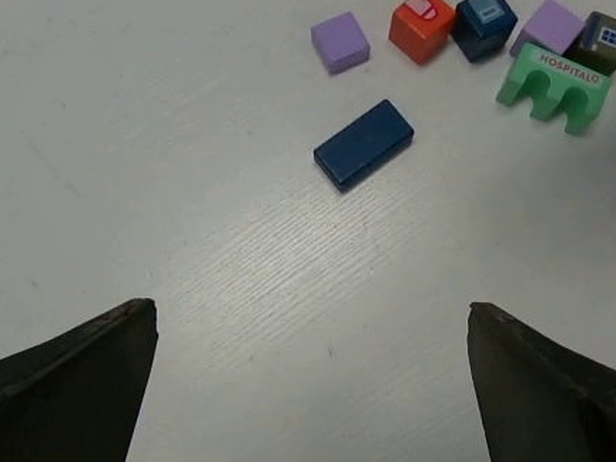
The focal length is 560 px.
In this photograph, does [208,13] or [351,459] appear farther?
[208,13]

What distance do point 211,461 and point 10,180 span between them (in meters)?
0.22

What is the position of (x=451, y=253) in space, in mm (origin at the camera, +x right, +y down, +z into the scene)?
(91, 14, 350)

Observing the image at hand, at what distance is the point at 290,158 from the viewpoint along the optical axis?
369mm

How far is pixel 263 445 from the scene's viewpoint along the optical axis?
1.077 feet

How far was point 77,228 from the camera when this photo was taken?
0.36 m

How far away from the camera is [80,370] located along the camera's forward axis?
108mm

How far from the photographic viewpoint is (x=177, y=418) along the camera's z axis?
33.4cm

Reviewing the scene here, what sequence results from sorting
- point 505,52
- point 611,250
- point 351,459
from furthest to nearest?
1. point 505,52
2. point 611,250
3. point 351,459

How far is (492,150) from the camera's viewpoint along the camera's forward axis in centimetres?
36.5

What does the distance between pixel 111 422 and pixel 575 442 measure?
0.305 feet

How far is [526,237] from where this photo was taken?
351mm

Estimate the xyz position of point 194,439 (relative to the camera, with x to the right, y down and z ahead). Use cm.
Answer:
(-6.7, 12.4, 33.1)

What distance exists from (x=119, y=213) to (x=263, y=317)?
0.12 meters

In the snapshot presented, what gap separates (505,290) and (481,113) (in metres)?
0.12

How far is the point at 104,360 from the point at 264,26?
0.32 meters

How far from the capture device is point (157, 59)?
389mm

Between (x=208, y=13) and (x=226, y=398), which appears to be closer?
(x=226, y=398)

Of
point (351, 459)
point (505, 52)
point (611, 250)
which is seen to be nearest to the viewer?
point (351, 459)

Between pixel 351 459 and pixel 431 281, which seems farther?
pixel 431 281

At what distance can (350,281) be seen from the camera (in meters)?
0.35

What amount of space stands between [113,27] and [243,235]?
0.577ft

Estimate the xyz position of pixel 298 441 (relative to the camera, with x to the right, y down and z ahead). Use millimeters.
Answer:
(-5, 125, 328)
